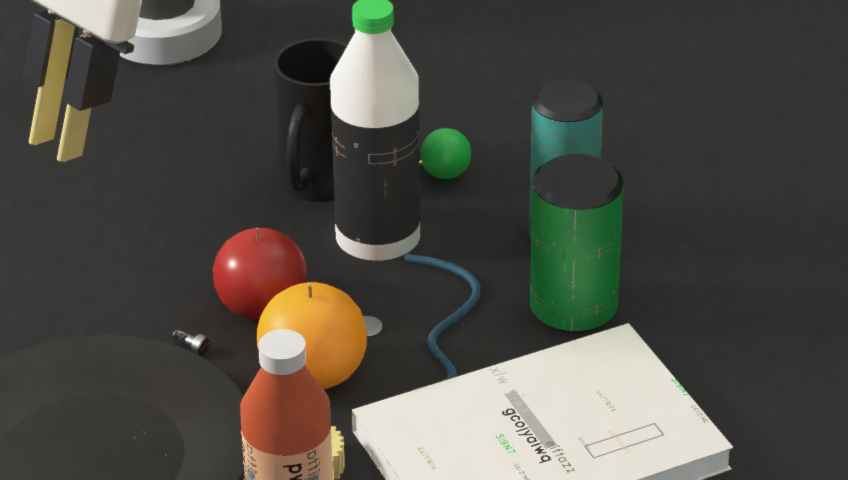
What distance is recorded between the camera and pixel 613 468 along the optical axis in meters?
1.835

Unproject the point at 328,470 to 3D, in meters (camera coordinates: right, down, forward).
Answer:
(-0.063, 0.152, 1.759)

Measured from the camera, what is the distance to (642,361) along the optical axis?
192.6 cm

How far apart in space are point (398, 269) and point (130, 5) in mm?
342

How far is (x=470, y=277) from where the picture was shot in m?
2.029

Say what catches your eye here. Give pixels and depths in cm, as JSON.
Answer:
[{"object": "can", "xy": [575, 242], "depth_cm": 192.9}]

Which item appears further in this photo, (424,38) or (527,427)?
(424,38)

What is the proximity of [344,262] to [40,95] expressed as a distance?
0.968 feet

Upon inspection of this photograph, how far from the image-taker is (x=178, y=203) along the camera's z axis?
6.947 feet

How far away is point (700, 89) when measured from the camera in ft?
7.345

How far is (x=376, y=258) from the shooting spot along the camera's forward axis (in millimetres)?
2056

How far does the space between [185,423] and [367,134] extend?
26.0cm

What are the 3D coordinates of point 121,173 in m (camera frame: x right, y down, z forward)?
(-0.244, -0.054, 2.150)

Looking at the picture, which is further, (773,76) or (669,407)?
(773,76)

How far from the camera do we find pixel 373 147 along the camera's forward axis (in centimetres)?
199.2

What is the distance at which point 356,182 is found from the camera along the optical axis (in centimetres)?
201.6

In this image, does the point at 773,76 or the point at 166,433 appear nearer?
the point at 166,433

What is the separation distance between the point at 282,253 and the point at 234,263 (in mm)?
36
